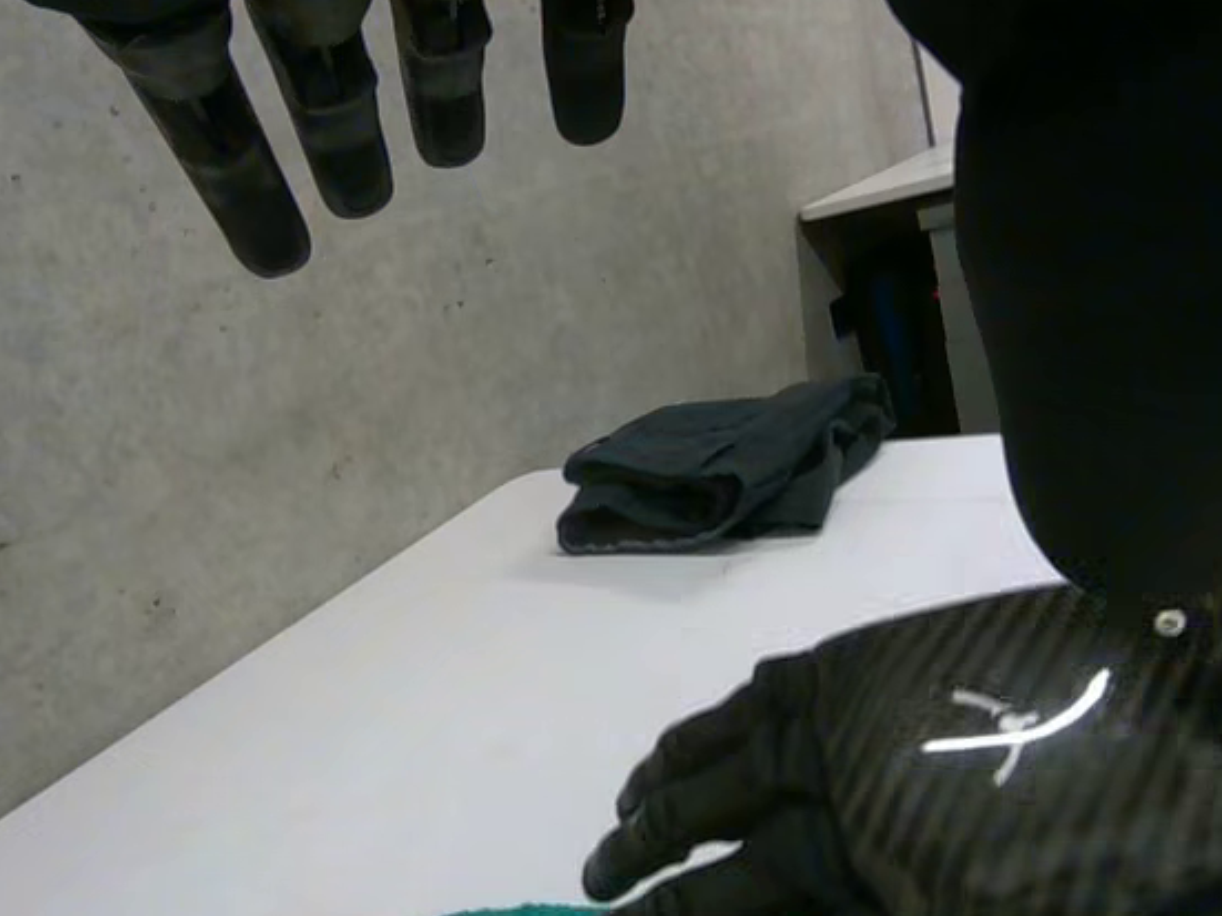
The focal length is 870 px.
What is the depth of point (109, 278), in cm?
66.9
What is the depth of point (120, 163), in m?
0.680
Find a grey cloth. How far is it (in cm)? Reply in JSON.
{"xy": [695, 473], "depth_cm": 64.2}
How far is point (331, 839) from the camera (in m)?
0.453
